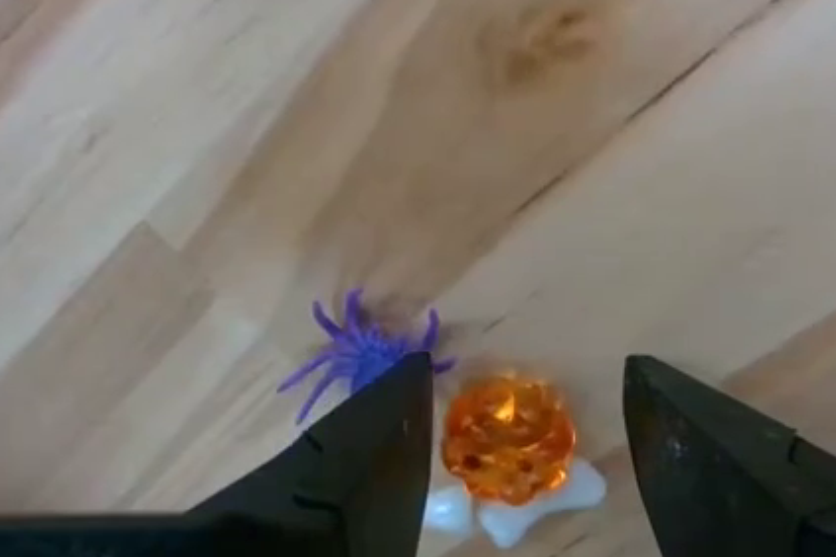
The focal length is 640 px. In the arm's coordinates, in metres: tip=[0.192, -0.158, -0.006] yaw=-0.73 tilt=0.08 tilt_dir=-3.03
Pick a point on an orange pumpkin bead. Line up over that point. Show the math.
Orange pumpkin bead: pixel (508, 443)
Where the gripper would land: (530, 361)
Offset right in the image ≈ -0.003 m
Offset up in the image ≈ -0.012 m
Image right, in the arm's axes = (cos(yaw), sin(yaw)) = (cos(-0.73), sin(-0.73)) = (0.745, -0.667)
Image up, in the arm's axes = (-sin(yaw), cos(yaw)) = (0.667, 0.745)
Move = offset right * image right + offset up * image up = -0.003 * (0.745, -0.667) + (-0.012) * (0.667, 0.745) = (-0.010, -0.007) m
Target = tip + move = (0.192, -0.158) + (-0.010, -0.007) = (0.182, -0.165) m
Distance to move = sqrt((-0.010)^2 + (-0.007)^2) = 0.012 m
Already lined up (within 0.02 m)? 0.012 < 0.02, so yes
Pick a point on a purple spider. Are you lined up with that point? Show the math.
Purple spider: pixel (362, 352)
Where the gripper would land: (530, 361)
Offset right in the image ≈ -0.030 m
Offset up in the image ≈ 0.001 m
Image right, in the arm's axes = (cos(yaw), sin(yaw)) = (cos(-0.73), sin(-0.73)) = (0.745, -0.667)
Image up, in the arm's axes = (-sin(yaw), cos(yaw)) = (0.667, 0.745)
Move = offset right * image right + offset up * image up = -0.030 * (0.745, -0.667) + 0.001 * (0.667, 0.745) = (-0.022, 0.021) m
Target = tip + move = (0.192, -0.158) + (-0.022, 0.021) = (0.170, -0.137) m
Distance to move = sqrt((-0.022)^2 + 0.021^2) = 0.030 m
Lined up (within 0.02 m)? 0.030 >= 0.02, so no
